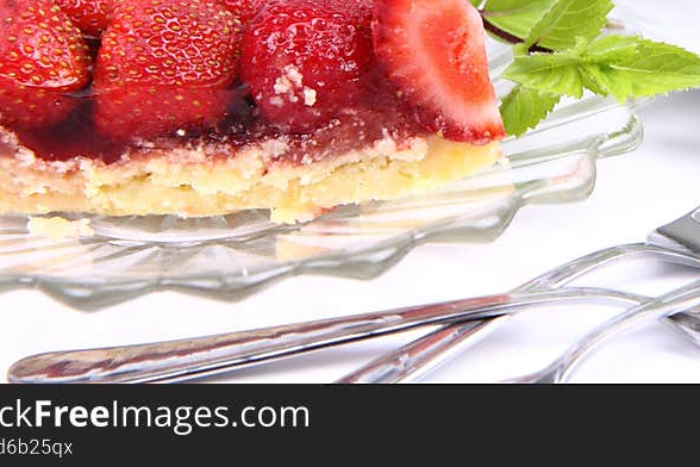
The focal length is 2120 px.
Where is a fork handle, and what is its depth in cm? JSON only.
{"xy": [279, 340], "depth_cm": 36.2}
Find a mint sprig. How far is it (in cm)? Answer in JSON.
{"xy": [514, 7], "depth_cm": 43.9}
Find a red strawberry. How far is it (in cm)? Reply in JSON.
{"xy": [436, 53], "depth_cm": 39.2}
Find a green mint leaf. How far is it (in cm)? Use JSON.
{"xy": [612, 68], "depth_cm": 40.3}
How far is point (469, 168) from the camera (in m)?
0.40
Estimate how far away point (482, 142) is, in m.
0.40
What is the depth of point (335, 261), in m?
0.38
